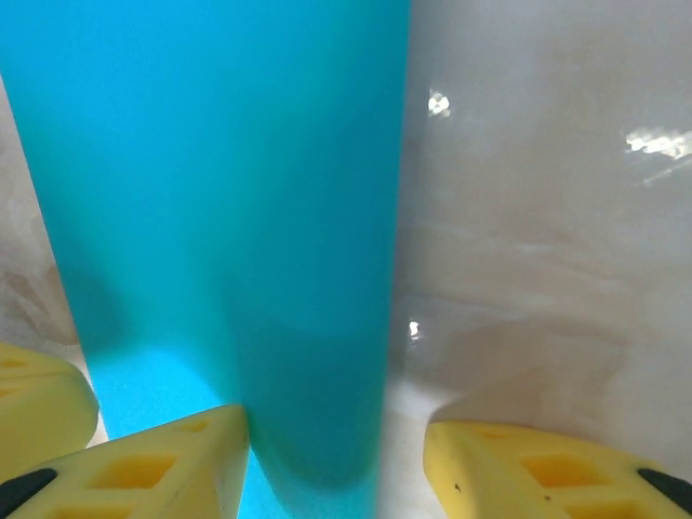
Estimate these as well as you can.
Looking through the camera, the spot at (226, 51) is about 61 mm away.
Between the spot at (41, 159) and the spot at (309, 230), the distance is 58 mm.
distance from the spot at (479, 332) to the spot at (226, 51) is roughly 57 mm
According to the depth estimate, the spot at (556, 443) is 71 mm from the camera.
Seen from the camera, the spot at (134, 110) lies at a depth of 71 mm.
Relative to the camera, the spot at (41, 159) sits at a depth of 83 mm.
